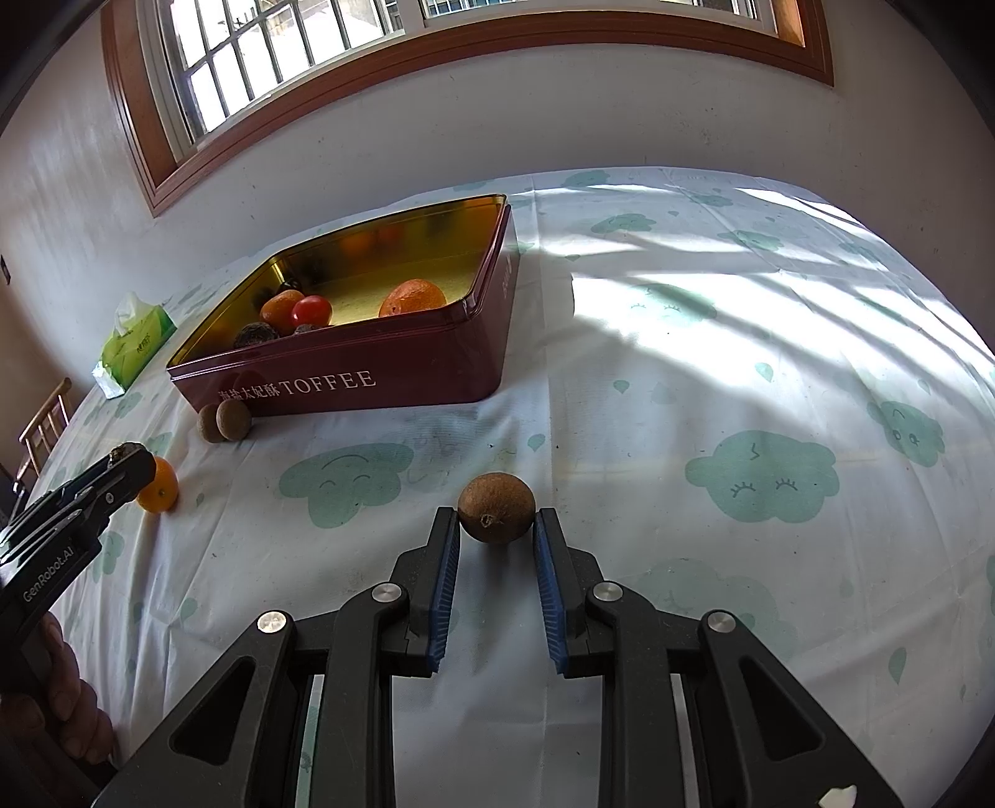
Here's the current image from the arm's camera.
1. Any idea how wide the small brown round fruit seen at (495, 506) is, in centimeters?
Approximately 2.4 cm.
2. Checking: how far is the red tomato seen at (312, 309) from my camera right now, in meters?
Approximately 0.245 m.
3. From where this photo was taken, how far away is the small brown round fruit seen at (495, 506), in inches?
Approximately 4.5 in.
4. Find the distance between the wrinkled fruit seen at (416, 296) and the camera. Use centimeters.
Approximately 19.5 cm.
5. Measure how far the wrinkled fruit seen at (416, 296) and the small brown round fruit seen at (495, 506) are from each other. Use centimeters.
Approximately 13.0 cm.
